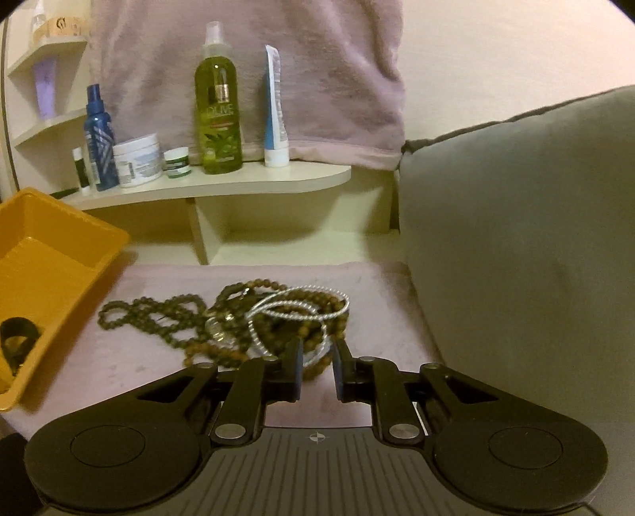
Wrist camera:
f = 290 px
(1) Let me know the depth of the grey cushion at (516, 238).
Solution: Around 14 cm
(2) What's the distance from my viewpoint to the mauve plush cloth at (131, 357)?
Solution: Around 21 cm
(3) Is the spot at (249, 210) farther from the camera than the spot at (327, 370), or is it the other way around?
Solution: The spot at (249, 210)
